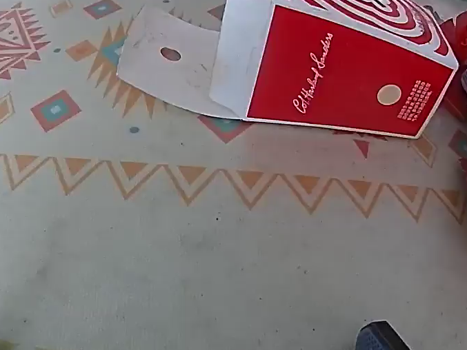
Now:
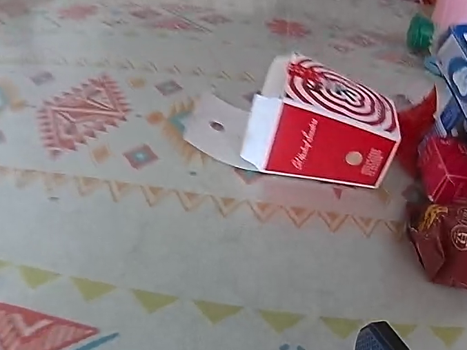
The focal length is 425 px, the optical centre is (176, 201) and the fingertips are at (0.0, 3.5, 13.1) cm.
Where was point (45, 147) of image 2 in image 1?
out of view
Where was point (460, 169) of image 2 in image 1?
out of view
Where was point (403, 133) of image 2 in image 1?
[457, 57]
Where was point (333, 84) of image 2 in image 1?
out of view
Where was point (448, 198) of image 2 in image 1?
out of view
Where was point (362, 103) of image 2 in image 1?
[394, 10]
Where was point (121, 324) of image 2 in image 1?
out of view
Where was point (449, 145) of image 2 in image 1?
out of view
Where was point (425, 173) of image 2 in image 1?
out of view
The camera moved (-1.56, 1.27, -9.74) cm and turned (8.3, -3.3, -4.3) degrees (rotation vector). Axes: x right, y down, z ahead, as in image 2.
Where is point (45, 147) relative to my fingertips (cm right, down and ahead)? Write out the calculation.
In image 1: out of view, so can't triangulate
Estimated depth ≈ 28.4 cm
Right of the camera ≈ -9.2 cm
Down from the camera ≈ -3.8 cm
From the fingertips = (right, down, depth) - fingertips = (-9.2, -3.8, 28.4) - (0.0, 3.5, 13.1) = (-9.2, -7.3, 15.3) cm
Is that point where the fingertips would close? no
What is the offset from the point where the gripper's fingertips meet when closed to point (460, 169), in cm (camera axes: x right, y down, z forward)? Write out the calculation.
In image 1: out of view, so can't triangulate
Estimated depth ≈ 21.0 cm
Right of the camera ≈ 16.8 cm
Down from the camera ≈ -1.9 cm
From the fingertips = (right, down, depth) - fingertips = (16.8, -1.9, 21.0) - (0.0, 3.5, 13.1) = (16.8, -5.4, 7.9) cm
Is that point where the fingertips would close? no
